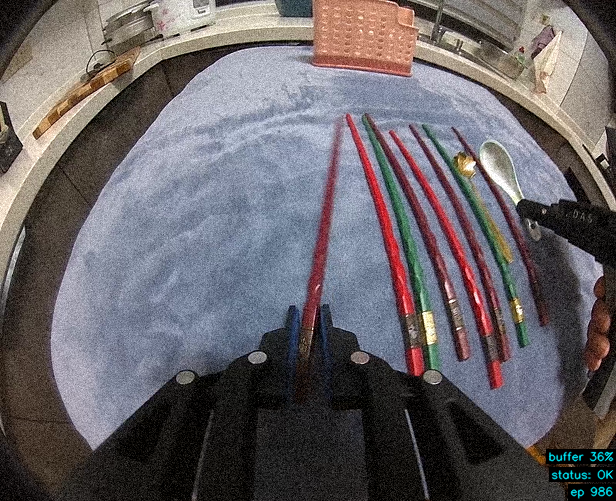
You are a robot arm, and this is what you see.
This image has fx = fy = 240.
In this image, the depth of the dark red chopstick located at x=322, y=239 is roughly 0.145 metres.
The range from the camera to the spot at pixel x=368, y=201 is 0.162 metres.
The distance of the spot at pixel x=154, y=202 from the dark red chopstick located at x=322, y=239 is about 0.132 metres.
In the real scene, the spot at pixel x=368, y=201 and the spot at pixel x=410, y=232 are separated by 0.036 metres, point to point.
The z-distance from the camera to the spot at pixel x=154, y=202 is 0.153 metres.
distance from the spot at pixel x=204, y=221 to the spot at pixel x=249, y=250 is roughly 0.041 metres
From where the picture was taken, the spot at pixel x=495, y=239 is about 0.149 metres away.
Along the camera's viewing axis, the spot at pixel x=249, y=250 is 0.140 metres out.
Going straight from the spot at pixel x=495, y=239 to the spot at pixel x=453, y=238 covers 0.050 metres.
